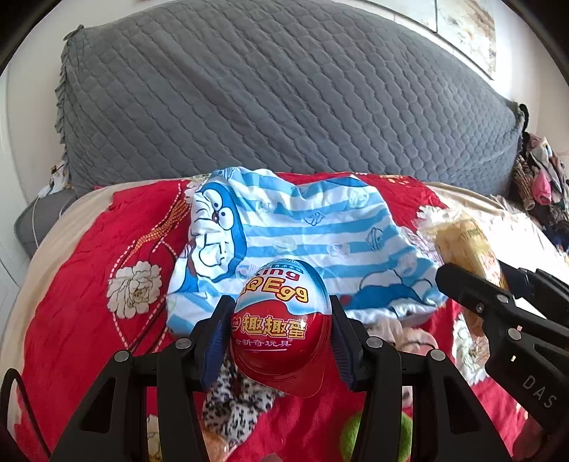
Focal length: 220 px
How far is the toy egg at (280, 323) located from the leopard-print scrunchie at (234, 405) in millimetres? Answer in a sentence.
That's roughly 124 mm.
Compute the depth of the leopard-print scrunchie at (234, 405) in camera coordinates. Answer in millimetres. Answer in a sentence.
That's 144 mm.
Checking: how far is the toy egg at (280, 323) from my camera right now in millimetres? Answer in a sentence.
It's about 85 mm away.
